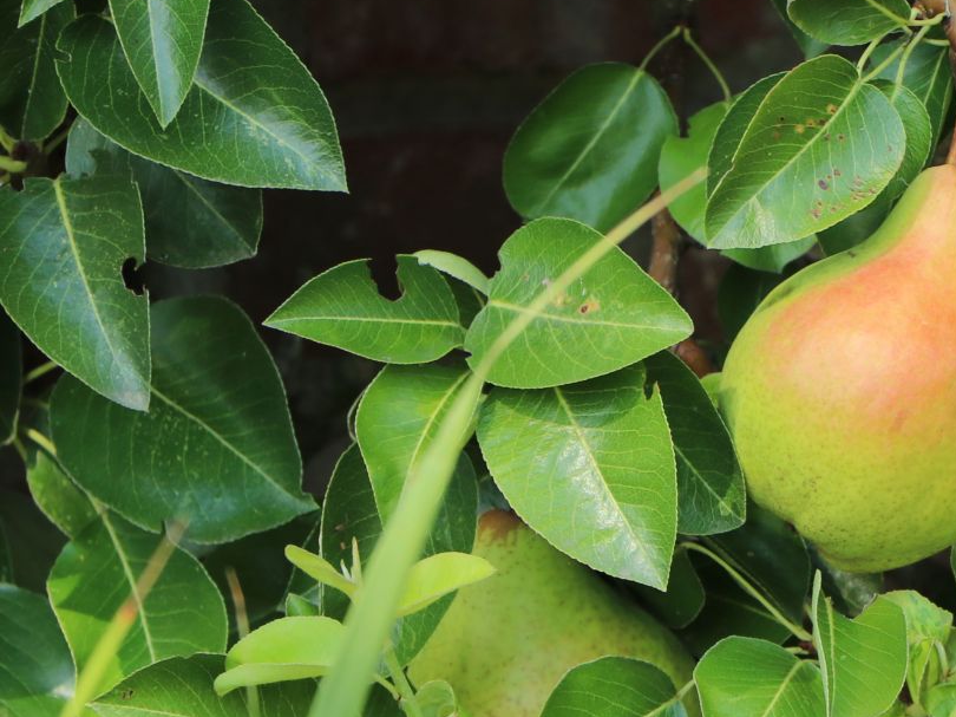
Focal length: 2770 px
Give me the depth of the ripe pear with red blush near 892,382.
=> about 61.0 centimeters
